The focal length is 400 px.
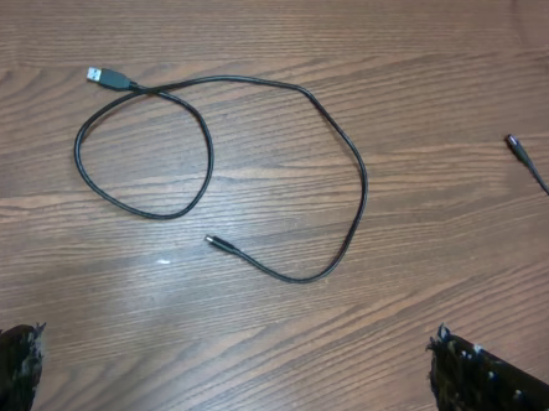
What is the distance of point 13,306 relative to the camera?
333 mm

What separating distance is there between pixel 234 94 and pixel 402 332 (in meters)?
0.319

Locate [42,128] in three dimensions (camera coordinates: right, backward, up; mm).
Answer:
(-219, -363, 73)

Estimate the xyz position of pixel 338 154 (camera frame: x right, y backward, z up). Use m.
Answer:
(0.072, -0.465, 0.058)

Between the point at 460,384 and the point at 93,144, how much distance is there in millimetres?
373

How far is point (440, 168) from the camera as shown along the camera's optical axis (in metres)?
0.509

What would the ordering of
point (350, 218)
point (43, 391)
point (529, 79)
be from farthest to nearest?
point (529, 79) → point (350, 218) → point (43, 391)

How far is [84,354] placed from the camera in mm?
346

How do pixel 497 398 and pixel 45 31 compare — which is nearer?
pixel 497 398

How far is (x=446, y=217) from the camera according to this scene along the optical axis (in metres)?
0.501

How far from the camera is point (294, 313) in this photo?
1.371ft

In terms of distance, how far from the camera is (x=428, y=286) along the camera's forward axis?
47.7 cm

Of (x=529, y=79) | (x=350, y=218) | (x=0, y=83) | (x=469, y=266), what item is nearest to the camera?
(x=0, y=83)

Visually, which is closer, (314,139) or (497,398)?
(497,398)

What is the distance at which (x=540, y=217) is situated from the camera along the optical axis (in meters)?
0.551

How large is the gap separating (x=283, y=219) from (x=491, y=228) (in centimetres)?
27.5

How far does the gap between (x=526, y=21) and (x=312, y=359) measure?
55.9 centimetres

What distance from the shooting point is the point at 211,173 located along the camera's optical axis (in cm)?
41.1

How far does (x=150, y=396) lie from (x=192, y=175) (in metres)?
0.214

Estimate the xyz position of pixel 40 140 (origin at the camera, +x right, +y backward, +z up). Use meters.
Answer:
(-0.220, -0.361, 0.061)

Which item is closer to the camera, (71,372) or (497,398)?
(497,398)

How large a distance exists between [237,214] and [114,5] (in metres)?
0.252

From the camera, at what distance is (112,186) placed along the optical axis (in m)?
0.377
